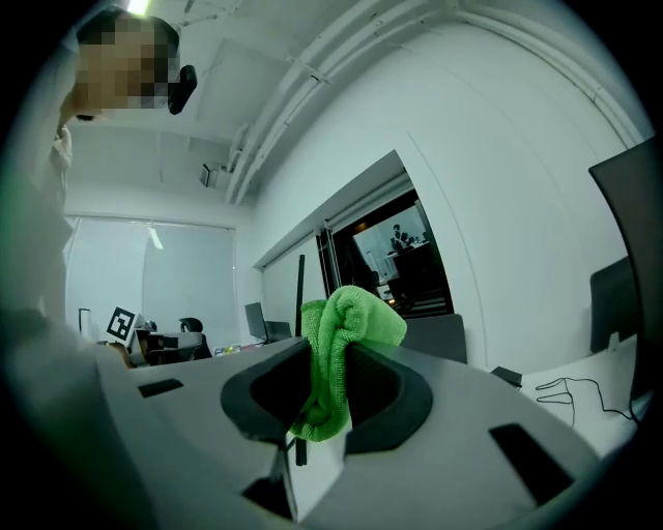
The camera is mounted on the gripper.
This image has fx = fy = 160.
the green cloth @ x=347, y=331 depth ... 8.4 cm.
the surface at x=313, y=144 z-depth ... 120.2 cm.
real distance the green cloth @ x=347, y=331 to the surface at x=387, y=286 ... 112.1 cm.
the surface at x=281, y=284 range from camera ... 174.5 cm.
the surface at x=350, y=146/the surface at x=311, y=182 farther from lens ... The surface at x=311, y=182.
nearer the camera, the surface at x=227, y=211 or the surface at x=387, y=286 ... The surface at x=387, y=286.
